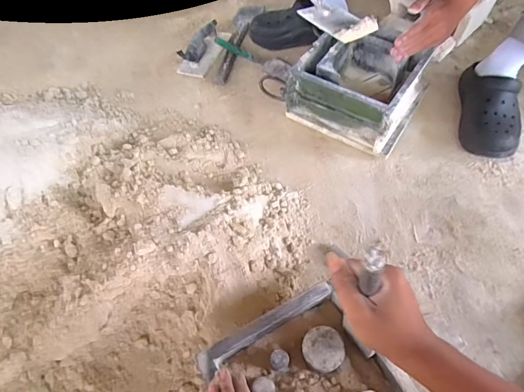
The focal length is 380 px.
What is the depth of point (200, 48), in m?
0.994
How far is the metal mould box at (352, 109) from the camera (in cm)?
83.7
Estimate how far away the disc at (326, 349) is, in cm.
54.8
